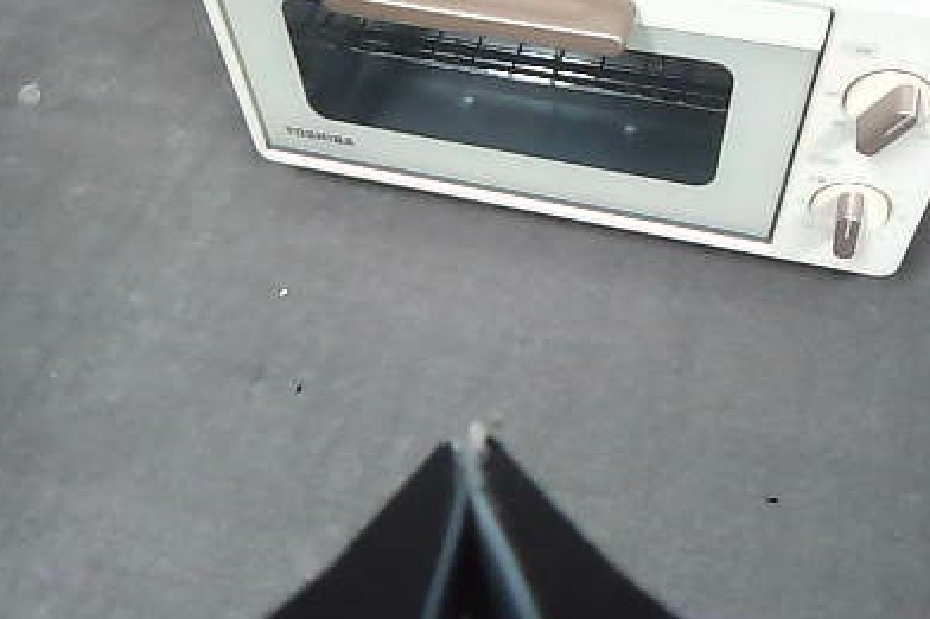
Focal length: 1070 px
In the pointing direction, the distance still to close between the jaws and the oven is 346 mm.
The lateral correction needed for the oven is to the right.
For the fingers to point right at the oven, the wrist-cam view says move up.
